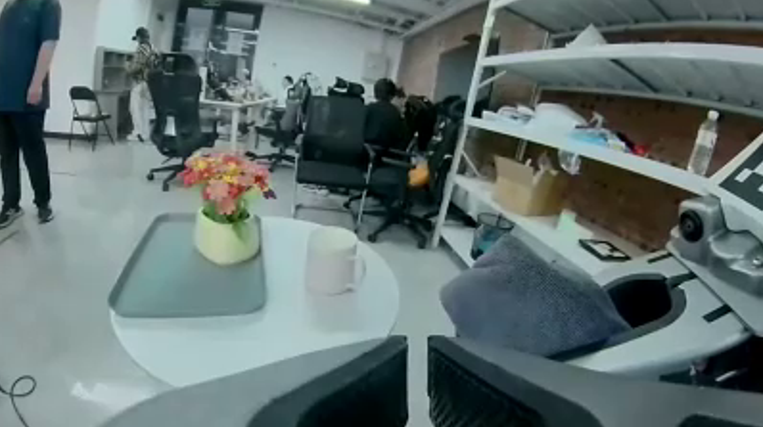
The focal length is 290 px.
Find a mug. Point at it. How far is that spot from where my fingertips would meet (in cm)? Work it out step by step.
Where the fingertips would meet: at (434, 331), depth ≈ 11.0 cm
Mug: at (334, 261), depth ≈ 43.3 cm
Forward = object depth - fingertip depth = 43.3 - 11.0 = 32.3 cm
Right of the fingertips ≈ -13.1 cm
Down from the fingertips ≈ 4.4 cm
Straight-line distance = sqrt(forward^2 + right^2 + down^2) = sqrt(32.3^2 + (-13.1)^2 + 4.4^2) = 35.1 cm
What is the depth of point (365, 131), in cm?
225.4
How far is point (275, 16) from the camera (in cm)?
433.9
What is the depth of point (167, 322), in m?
0.298
